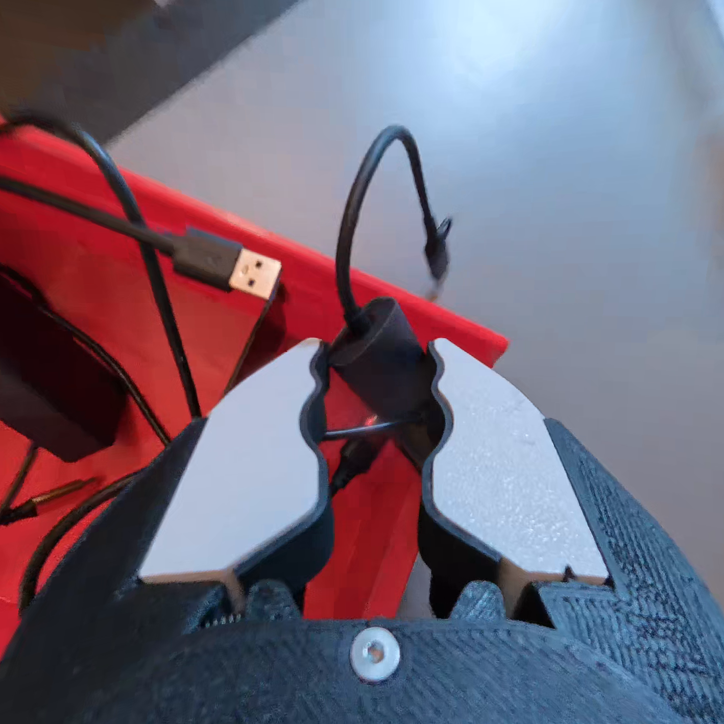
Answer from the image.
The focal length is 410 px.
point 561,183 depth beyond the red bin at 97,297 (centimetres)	4
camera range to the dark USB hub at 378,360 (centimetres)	12
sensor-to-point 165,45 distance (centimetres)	25
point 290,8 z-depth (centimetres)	26
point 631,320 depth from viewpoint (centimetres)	27
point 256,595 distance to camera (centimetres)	6
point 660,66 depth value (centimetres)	29
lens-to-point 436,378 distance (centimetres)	11
